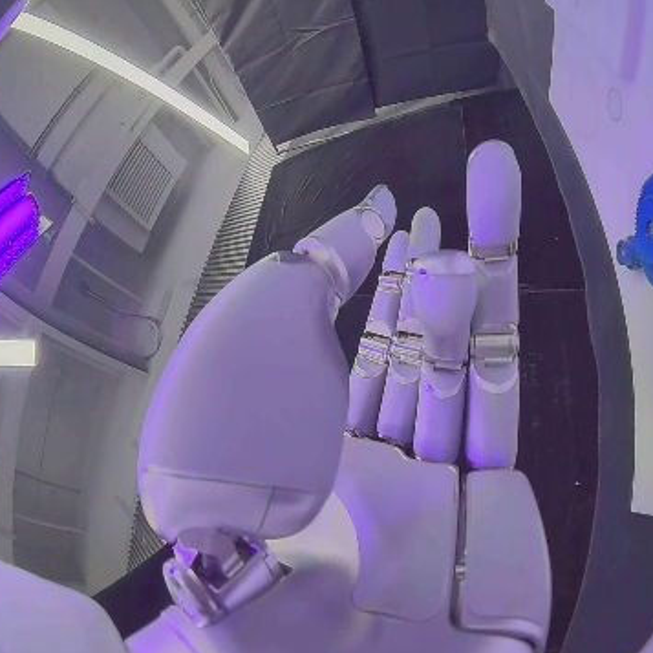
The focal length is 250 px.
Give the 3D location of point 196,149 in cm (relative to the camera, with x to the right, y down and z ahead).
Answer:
(-115.0, -121.7, 177.4)

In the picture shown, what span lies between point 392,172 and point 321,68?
0.58 metres

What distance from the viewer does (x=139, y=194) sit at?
1.41 meters

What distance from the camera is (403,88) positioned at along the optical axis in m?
0.98

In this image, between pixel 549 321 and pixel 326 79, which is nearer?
pixel 549 321

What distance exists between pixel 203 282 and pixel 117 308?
2.280 ft

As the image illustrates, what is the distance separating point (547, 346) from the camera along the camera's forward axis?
1.828 feet

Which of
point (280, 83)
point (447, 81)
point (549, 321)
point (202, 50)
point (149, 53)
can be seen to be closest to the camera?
point (549, 321)

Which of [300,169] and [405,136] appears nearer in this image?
[405,136]

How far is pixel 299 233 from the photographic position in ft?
3.53

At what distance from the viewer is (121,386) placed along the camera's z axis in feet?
4.21

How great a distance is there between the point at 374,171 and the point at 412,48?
52.3 centimetres

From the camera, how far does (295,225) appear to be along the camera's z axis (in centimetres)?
111.2

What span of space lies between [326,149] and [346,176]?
0.28 m

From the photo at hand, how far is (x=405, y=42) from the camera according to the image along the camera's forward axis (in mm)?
785

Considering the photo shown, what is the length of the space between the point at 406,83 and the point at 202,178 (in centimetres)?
171.1

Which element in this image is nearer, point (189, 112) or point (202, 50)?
point (189, 112)

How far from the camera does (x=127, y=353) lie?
1.33m

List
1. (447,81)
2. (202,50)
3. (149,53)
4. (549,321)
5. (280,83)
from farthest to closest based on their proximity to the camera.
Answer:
(202,50), (149,53), (280,83), (447,81), (549,321)

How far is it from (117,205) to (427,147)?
1.93m

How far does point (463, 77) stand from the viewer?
2.734 feet

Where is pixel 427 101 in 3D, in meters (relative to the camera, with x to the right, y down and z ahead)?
(0.513, -0.897, 0.982)

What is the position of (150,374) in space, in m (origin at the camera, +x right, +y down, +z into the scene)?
(-1.104, 0.264, 1.346)
